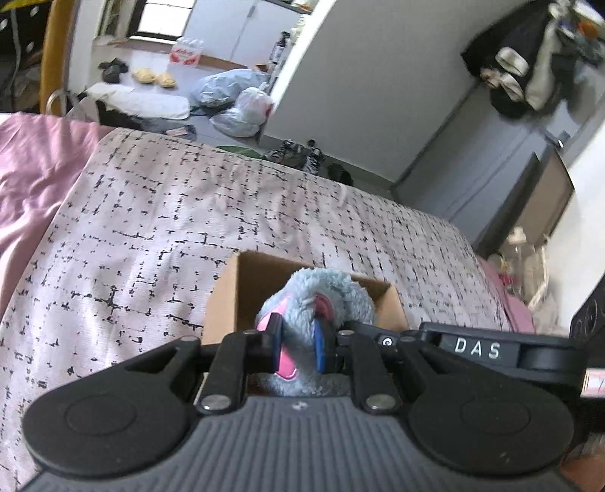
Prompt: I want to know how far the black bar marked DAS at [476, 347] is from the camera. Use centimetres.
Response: 9.3

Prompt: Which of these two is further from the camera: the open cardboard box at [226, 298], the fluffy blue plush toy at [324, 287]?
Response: open cardboard box

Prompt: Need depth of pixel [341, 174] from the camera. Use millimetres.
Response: 1479

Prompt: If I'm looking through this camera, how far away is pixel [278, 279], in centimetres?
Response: 24.4

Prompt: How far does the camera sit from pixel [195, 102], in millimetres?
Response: 1389

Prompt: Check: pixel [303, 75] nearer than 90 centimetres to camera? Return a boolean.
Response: false

